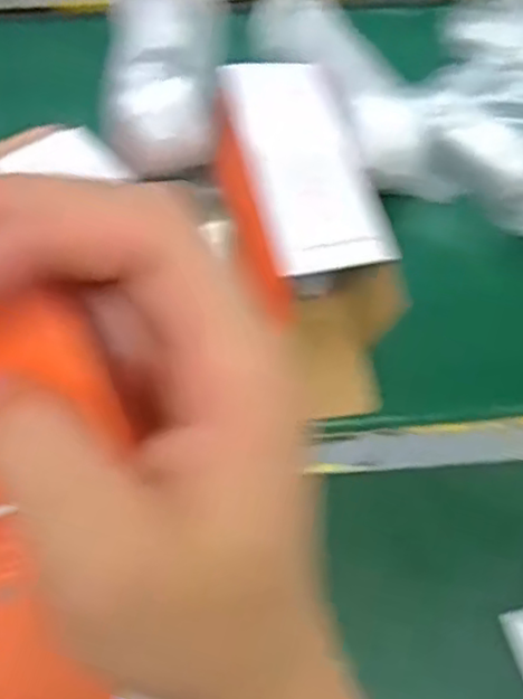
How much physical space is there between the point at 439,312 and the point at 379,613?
0.693ft

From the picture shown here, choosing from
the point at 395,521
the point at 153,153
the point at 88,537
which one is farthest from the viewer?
the point at 153,153

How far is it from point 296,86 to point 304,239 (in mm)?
130

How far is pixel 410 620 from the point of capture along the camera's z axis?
0.396m

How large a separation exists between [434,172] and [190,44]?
7.48 inches

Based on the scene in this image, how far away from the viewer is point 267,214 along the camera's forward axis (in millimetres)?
460

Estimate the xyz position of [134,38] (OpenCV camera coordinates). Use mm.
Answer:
(-87, -211, 530)

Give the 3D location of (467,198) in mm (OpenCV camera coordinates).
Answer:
(139, -101, 527)

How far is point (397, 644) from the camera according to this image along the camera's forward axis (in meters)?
0.390

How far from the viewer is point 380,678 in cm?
38.4

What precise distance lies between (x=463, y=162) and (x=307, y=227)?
0.140 metres

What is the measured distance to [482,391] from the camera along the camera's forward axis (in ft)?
1.680

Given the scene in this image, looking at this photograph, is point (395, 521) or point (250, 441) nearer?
point (250, 441)

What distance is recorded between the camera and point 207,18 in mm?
557

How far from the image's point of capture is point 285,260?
449 millimetres

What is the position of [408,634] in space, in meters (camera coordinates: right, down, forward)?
(0.077, 0.149, 0.393)

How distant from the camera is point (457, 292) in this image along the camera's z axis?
0.513 meters

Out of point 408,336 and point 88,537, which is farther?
point 408,336

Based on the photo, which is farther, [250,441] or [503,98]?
[503,98]

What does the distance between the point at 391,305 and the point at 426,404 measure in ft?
0.309

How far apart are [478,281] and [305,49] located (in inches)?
8.05

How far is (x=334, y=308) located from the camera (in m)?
0.463

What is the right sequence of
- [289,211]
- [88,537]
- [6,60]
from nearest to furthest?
[88,537], [289,211], [6,60]
